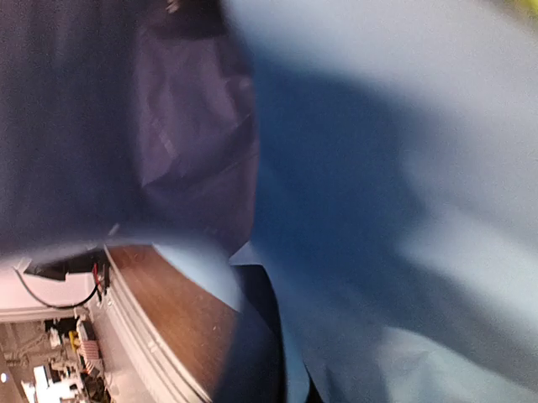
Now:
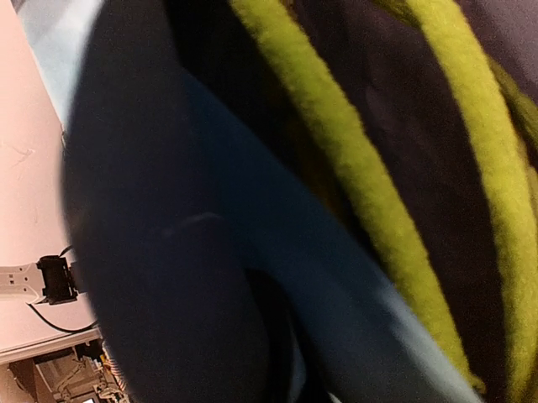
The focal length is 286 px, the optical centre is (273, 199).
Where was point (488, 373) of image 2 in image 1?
out of view
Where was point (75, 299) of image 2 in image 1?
[64, 279]
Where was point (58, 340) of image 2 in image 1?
[32, 311]
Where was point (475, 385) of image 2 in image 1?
out of view
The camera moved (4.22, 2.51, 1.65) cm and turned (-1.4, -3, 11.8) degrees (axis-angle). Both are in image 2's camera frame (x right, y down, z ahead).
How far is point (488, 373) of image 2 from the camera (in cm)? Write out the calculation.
Same point in image 1: out of view, so can't triangulate
Estimated depth ~ 4.5 cm
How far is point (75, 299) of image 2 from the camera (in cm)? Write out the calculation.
Same point in image 1: (64, 279)
Lens distortion: too large to triangulate
Estimated depth ~ 41.5 cm
